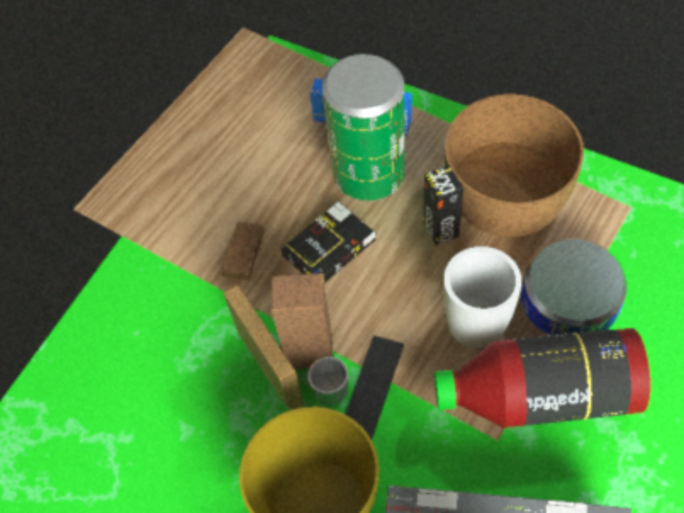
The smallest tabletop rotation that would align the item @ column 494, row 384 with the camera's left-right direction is 4°.
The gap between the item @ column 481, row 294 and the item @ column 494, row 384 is 1.1 centimetres.
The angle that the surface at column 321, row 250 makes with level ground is 0°.
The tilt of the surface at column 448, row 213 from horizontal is 90°.
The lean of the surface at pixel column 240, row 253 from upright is 90°.
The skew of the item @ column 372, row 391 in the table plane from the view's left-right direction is 71°.
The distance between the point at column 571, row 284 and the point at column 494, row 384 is 12.5 centimetres.
